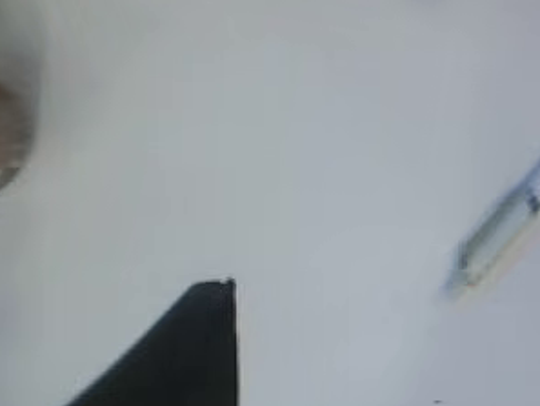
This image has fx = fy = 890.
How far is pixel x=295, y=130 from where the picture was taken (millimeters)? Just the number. 409
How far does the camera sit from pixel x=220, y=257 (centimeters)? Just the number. 41.2
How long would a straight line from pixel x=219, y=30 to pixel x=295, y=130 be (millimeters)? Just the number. 58
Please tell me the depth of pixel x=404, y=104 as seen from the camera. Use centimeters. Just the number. 40.5
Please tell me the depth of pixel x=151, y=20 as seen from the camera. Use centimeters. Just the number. 41.4
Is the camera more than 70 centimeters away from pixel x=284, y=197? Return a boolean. false
